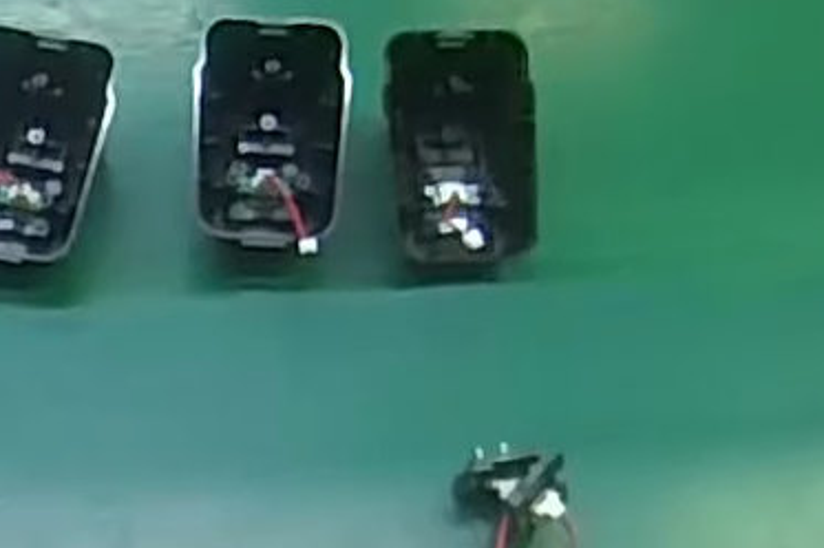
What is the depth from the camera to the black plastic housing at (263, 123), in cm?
42.9
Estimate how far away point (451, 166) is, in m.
0.42
